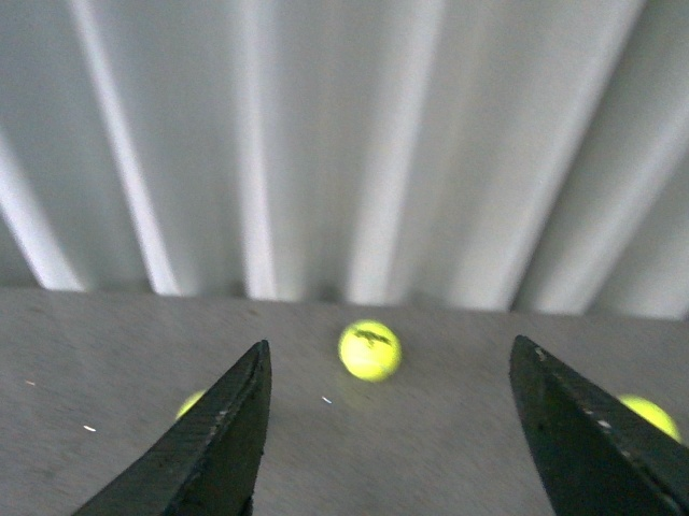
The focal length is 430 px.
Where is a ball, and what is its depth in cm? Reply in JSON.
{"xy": [369, 348], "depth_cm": 50.0}
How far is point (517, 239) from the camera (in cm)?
54.1
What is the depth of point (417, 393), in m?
0.535
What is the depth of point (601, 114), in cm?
46.0
